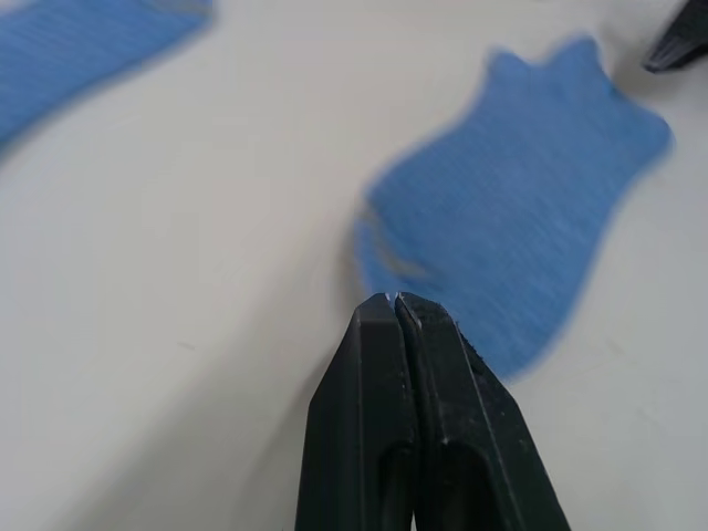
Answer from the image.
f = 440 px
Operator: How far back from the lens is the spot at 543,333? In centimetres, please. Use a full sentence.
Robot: The spot at 543,333 is at a depth of 13.6 centimetres.
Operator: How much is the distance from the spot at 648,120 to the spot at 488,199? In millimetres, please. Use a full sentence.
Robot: distance from the spot at 648,120 to the spot at 488,199 is roughly 135 millimetres
